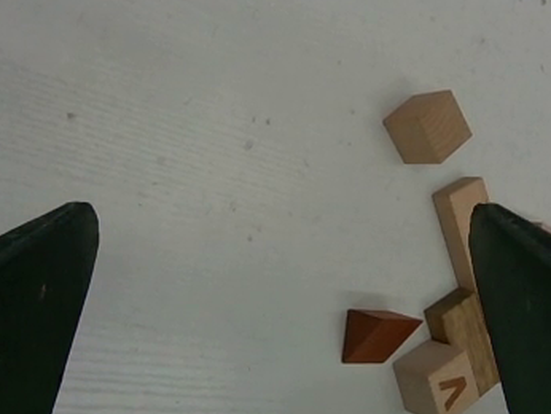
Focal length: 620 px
Query: Along the approach vector, what's the offset from the TCP to the plain cube at <425, 129>?
Options: 100 millimetres | 145 millimetres
Result: 145 millimetres
Query: Along the approach vector, what's the offset from the TCP to the dark reddish-brown block at <373, 336>?
Options: 430 millimetres | 59 millimetres | 114 millimetres | 221 millimetres
Result: 59 millimetres
Query: Is the dark reddish-brown block at <373, 336> left or right of the gripper, and by how much?
Options: 41 millimetres left | 41 millimetres right
Result: 41 millimetres right
Query: left/right distance from the fingertips to the plain cube at <425, 129>
Options: 70 millimetres left | 70 millimetres right
Result: 70 millimetres right
